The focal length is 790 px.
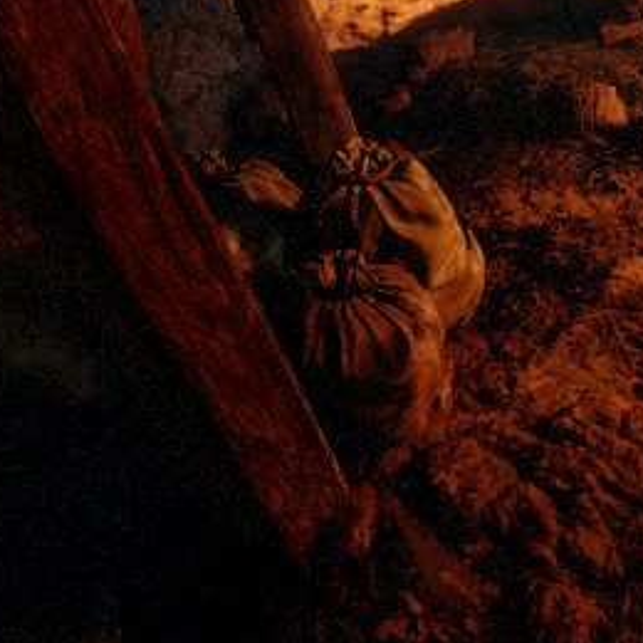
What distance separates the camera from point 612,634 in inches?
73.6

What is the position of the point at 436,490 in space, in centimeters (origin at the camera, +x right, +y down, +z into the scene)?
(31, 43, 217)

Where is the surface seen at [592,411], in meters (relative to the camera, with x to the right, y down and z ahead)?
(0.77, 0.24, 2.27)

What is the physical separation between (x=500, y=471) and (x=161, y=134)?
1.31 metres

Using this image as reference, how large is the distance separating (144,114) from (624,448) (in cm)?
154

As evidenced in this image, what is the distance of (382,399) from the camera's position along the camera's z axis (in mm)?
2168

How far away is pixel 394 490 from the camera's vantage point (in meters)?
2.21

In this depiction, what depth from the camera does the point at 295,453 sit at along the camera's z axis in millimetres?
1984

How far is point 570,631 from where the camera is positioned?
6.16ft

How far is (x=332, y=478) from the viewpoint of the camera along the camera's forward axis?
210 centimetres

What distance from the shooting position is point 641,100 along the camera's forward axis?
3.24 metres

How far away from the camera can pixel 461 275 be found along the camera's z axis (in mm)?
2490

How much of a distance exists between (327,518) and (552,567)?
0.57 metres

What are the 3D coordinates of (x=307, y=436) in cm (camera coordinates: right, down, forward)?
(-3, 27, 199)

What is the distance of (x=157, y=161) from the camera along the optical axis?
4.78 ft

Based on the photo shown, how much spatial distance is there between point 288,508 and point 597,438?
0.86m
